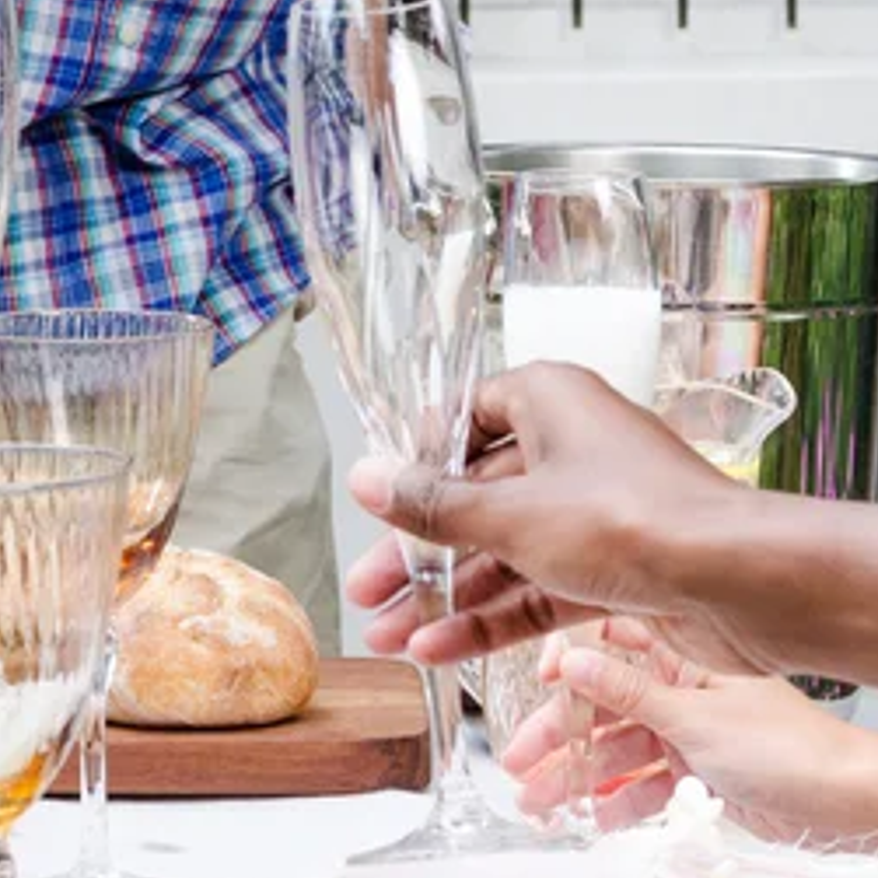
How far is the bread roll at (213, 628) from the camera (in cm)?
176.7
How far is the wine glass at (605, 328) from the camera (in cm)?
164.8
